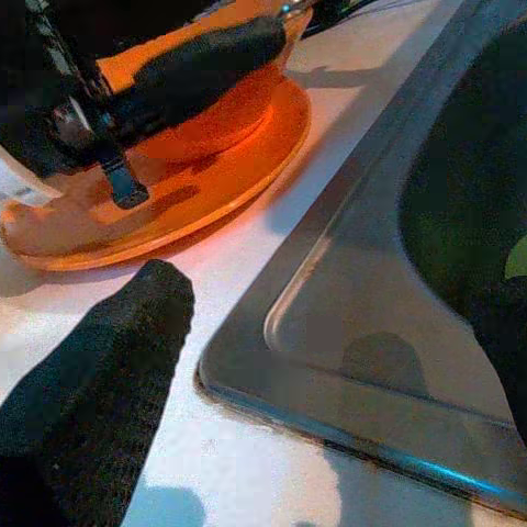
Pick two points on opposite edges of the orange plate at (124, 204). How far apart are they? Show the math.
Physical size ≈ 19.3 cm
Endpoints: (13, 252), (307, 127)
Size in pixels = √((307 - 13)² + (252 - 127)²) = 319 px
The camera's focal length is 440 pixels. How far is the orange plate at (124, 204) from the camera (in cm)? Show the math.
Depth = focal length × physical size / size in pixels = 440 × 19.3 / 319 = 26.6 cm
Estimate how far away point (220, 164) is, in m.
0.29
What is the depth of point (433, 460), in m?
0.11
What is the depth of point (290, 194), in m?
0.24
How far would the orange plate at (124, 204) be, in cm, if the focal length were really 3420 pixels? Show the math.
Depth = focal length × physical size / size in pixels = 3420 × 19.3 / 319 = 206.9 cm
